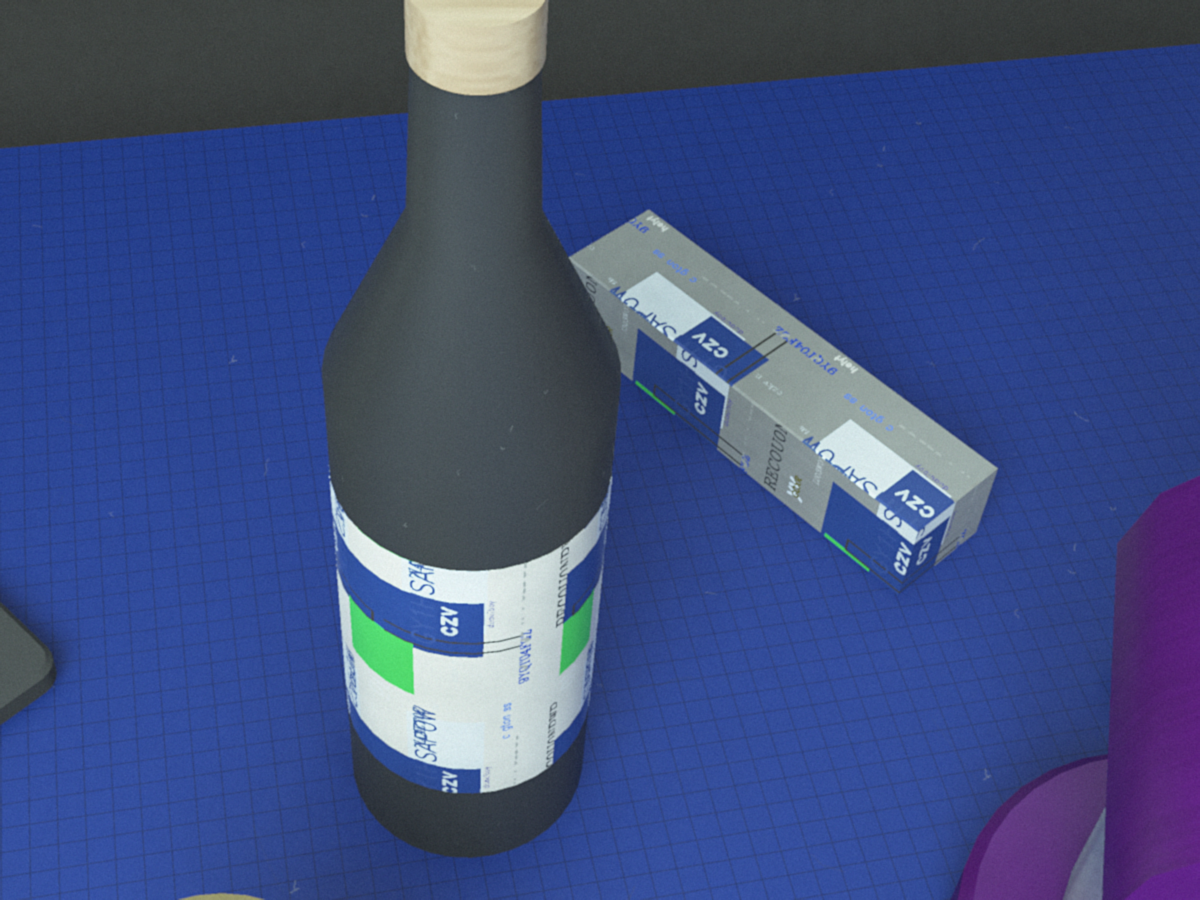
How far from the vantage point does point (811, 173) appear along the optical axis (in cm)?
81.2

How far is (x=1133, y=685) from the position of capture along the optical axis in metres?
0.46

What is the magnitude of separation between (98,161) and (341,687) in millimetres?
293

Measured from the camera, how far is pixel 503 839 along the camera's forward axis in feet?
1.90

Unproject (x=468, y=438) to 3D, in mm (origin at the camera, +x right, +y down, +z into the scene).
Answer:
(-31, -3, 437)

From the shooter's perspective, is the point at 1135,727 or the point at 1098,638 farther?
the point at 1098,638

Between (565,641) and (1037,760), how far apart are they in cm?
19.6

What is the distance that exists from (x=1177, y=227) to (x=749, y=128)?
193 millimetres

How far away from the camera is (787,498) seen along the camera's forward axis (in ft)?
2.24

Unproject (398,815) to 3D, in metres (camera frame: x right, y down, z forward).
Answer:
(-0.063, 0.114, 0.574)

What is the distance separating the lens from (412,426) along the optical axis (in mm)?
438

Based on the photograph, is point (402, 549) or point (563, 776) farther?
point (563, 776)

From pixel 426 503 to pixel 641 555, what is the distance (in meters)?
0.23

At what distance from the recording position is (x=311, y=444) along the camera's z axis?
691mm

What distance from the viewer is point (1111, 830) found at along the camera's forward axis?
440 millimetres

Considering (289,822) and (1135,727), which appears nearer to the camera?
(1135,727)

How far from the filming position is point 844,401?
67.0 centimetres
